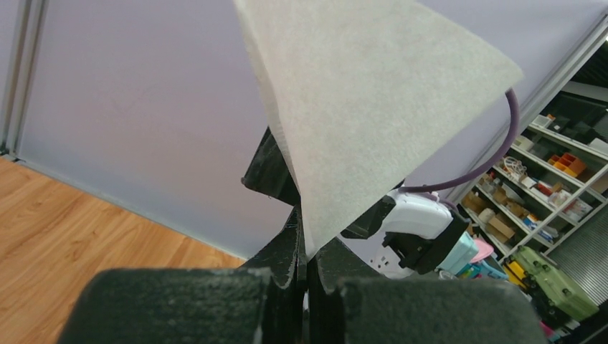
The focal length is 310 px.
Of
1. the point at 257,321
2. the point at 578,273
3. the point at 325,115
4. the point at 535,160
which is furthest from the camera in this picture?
the point at 535,160

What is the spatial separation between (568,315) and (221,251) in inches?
144.84

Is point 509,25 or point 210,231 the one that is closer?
point 509,25

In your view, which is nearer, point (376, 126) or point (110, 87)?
point (376, 126)

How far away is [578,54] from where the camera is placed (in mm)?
673

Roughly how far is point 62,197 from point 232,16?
0.546 meters

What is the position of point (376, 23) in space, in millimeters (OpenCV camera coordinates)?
(25, -57, 115)

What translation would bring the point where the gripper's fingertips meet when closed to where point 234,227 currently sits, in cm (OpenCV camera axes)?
(-20.8, 13.0, 72.1)

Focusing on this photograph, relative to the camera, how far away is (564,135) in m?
4.142

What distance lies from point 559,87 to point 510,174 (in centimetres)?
437.9

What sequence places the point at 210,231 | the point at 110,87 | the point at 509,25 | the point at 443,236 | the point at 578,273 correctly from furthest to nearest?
the point at 578,273 → the point at 210,231 → the point at 110,87 → the point at 509,25 → the point at 443,236

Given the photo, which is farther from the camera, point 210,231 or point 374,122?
point 210,231

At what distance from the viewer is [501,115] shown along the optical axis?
2.429ft

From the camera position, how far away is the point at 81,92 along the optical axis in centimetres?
69.9

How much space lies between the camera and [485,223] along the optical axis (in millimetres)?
4422

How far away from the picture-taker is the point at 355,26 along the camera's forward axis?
0.377ft

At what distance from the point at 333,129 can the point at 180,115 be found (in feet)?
2.304

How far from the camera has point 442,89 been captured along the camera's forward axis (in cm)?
11.8

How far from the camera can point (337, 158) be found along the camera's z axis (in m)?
0.115

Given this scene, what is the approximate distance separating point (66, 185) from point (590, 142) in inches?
195.52

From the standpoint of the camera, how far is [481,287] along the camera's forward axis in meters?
0.032

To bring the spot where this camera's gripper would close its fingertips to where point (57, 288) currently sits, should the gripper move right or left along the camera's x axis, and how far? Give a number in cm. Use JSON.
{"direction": "left", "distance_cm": 43.4}

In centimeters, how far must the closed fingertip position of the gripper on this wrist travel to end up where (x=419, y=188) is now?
33.0

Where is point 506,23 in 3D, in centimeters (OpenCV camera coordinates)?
(41.9, -32.3, 65.3)

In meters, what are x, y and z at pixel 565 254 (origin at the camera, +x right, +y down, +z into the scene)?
(3.026, 0.937, 3.627)

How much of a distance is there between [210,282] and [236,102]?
28.82 inches

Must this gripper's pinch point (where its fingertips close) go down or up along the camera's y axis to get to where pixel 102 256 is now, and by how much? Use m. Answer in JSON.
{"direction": "down", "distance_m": 0.146}
